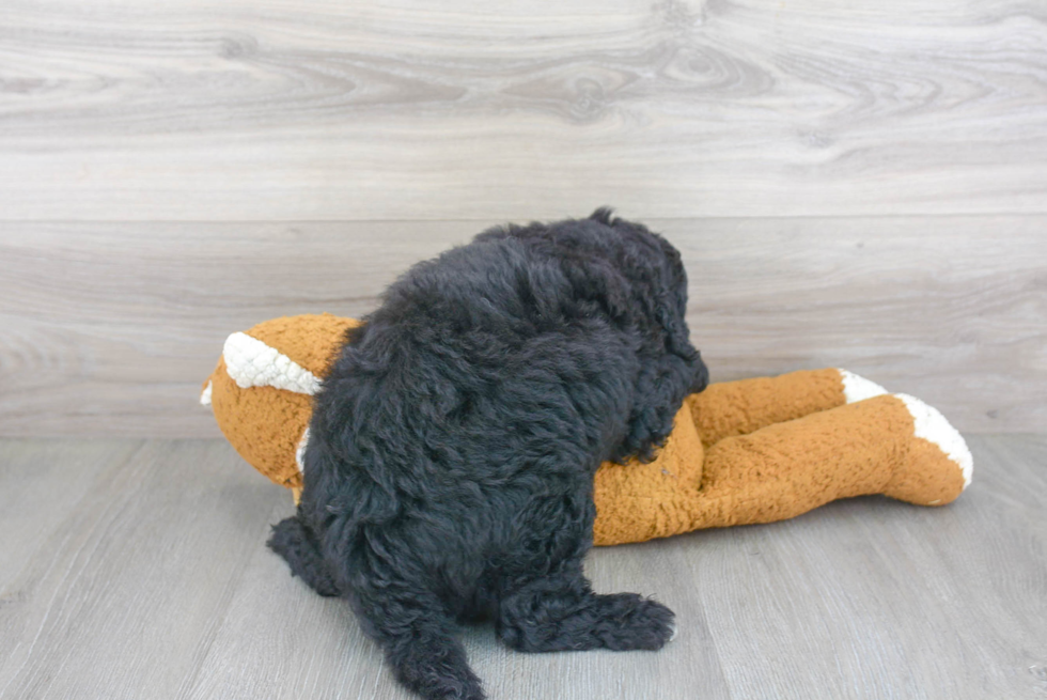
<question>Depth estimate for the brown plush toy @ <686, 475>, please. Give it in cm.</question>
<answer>That's 77.7 centimetres.</answer>
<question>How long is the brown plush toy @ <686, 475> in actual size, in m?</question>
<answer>I make the brown plush toy @ <686, 475> about 0.560 metres.</answer>
